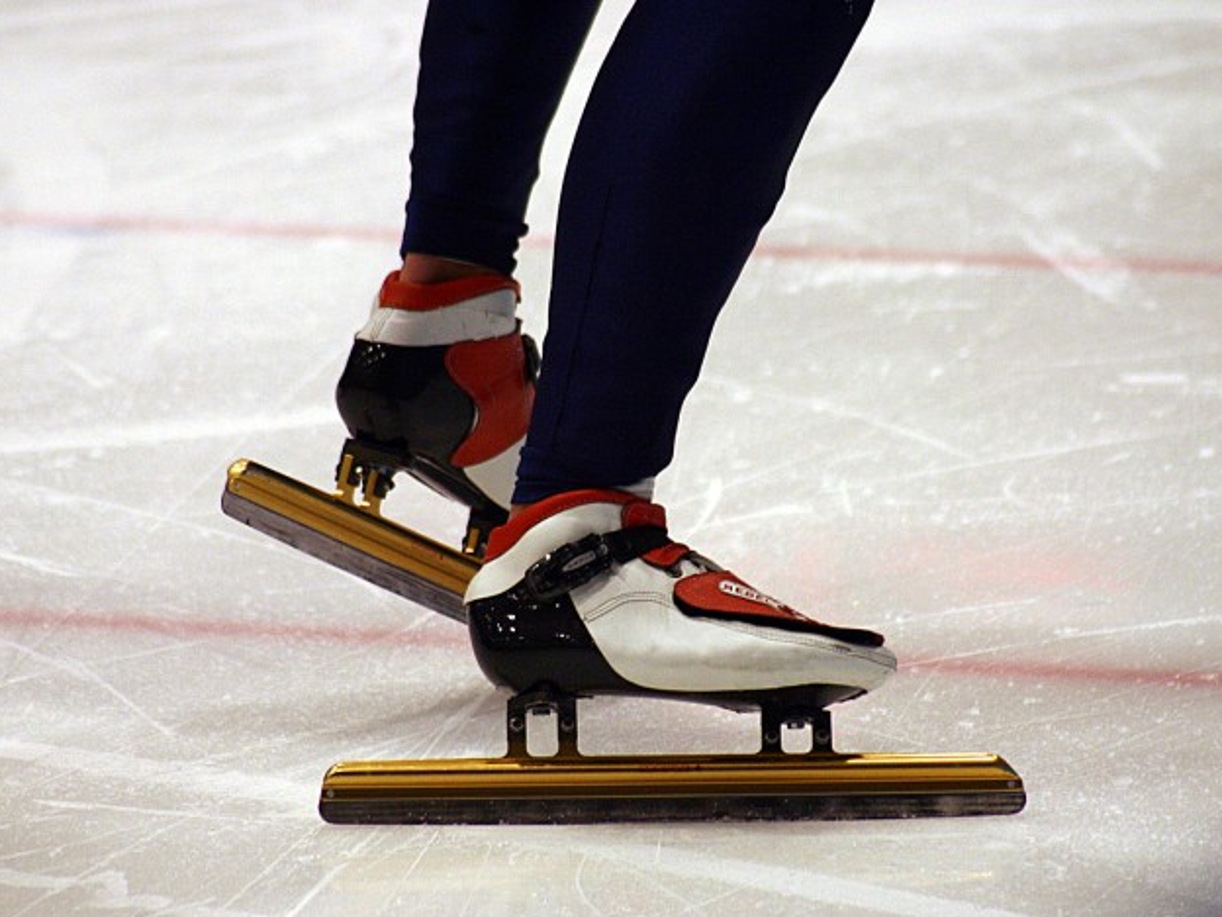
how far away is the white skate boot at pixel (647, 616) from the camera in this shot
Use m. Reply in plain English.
Along the camera's viewing axis, the white skate boot at pixel (647, 616) is 2.01 m out.
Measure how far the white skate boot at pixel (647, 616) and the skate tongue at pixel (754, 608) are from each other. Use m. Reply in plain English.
The skate tongue at pixel (754, 608) lies at a distance from the white skate boot at pixel (647, 616) of about 0.07 m.
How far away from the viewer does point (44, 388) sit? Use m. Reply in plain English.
Measured from the camera, point (44, 388) is 2.89 m away.
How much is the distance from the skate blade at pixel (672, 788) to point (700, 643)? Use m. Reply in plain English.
The real-world distance between the skate blade at pixel (672, 788) and point (700, 643) is approximately 0.10 m.
